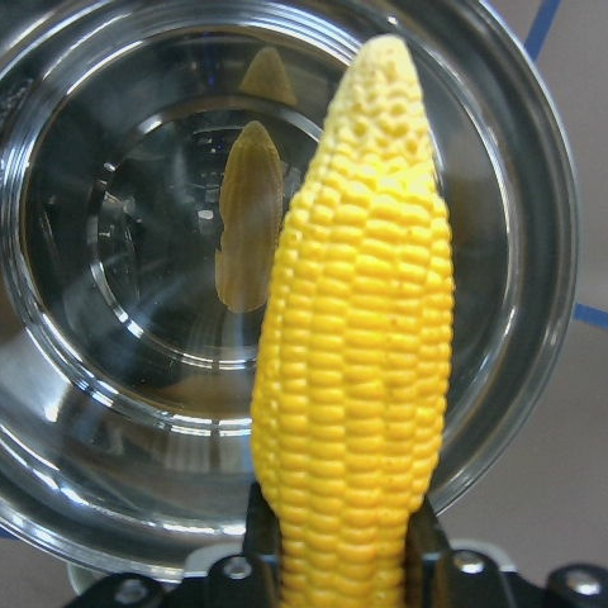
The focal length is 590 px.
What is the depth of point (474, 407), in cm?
23.6
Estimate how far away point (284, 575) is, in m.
0.133
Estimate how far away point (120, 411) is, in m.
0.287
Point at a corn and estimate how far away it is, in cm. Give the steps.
Pixel: (351, 385)
Edge pixels: (267, 313), (452, 334)
Apparent size = √((452 − 267)² + (334 − 313)²) = 186 px
True size ≈ 4.1 cm
Distance from the camera = focal length × true size / apparent size = 590 × 4.1 / 186 = 13.0 cm
